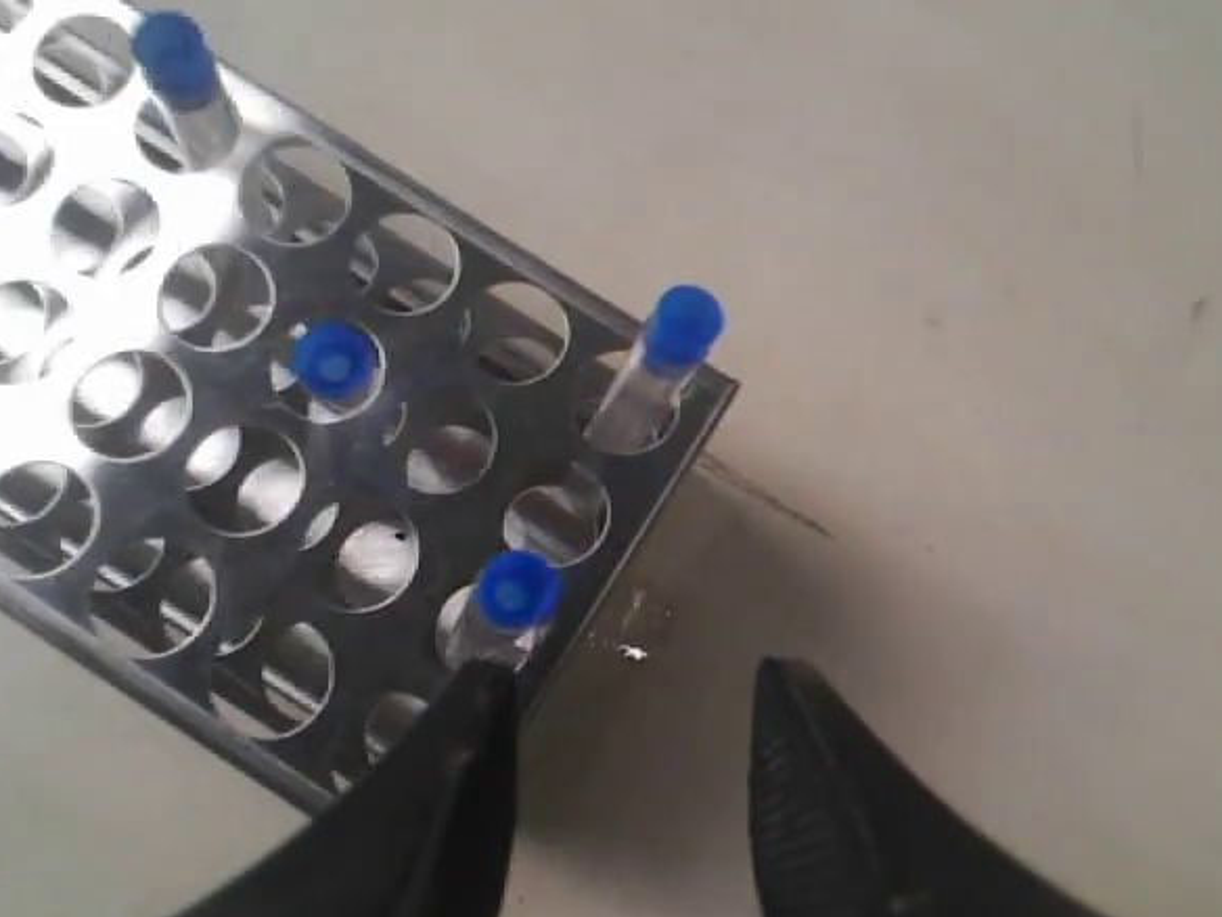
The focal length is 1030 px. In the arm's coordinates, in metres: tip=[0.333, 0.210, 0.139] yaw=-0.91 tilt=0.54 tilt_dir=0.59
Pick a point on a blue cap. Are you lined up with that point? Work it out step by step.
Blue cap: at (517, 587)
Spot straight below the gripper: (602, 687)
Gap right in the image ≈ -0.016 m
Gap up in the image ≈ 0.018 m
Image right, in the arm's axes = (cos(yaw), sin(yaw)) = (cos(-0.91), sin(-0.91)) = (0.614, -0.790)
Image up, in the arm's axes = (-sin(yaw), cos(yaw)) = (0.790, 0.614)
Move = gap right * image right + gap up * image up = -0.016 * (0.614, -0.790) + 0.018 * (0.790, 0.614) = (0.004, 0.024) m
Target = tip + move = (0.333, 0.210) + (0.004, 0.024) = (0.337, 0.234) m
Distance to move = sqrt(0.004^2 + 0.024^2) = 0.024 m
Lined up (within 0.02 m)? 0.024 >= 0.02, so no
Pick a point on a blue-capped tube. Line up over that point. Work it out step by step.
Blue-capped tube: at (635, 413)
Spot straight below the gripper: (602, 687)
Gap right in the image ≈ 0.003 m
Gap up in the image ≈ 0.054 m
Image right, in the arm's axes = (cos(yaw), sin(yaw)) = (cos(-0.91), sin(-0.91)) = (0.614, -0.790)
Image up, in the arm's axes = (-sin(yaw), cos(yaw)) = (0.790, 0.614)
Move = gap right * image right + gap up * image up = 0.003 * (0.614, -0.790) + 0.054 * (0.790, 0.614) = (0.045, 0.031) m
Target = tip + move = (0.333, 0.210) + (0.045, 0.031) = (0.378, 0.241) m
Distance to move = sqrt(0.045^2 + 0.031^2) = 0.055 m
Lined up before the move (within 0.02 m)? 0.055 >= 0.02, so no
